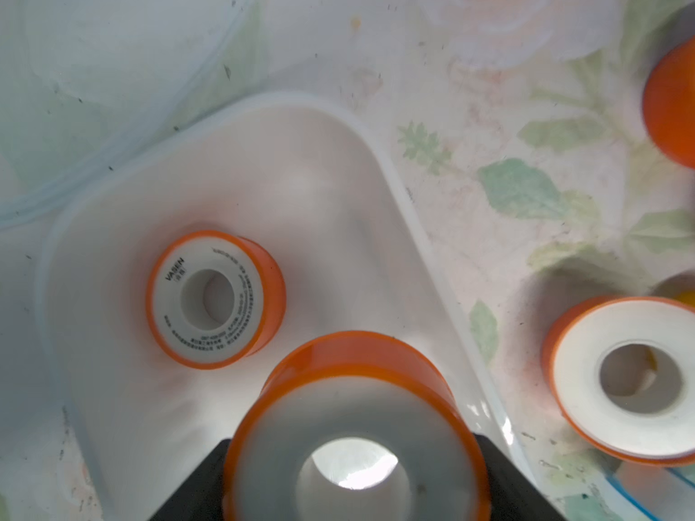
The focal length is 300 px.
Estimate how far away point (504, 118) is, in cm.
17.7
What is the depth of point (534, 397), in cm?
17.3
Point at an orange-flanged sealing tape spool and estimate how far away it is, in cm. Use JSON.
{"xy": [665, 421], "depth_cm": 14.1}
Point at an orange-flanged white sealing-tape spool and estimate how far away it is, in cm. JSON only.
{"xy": [354, 386], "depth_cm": 6.6}
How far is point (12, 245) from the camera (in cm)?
20.3
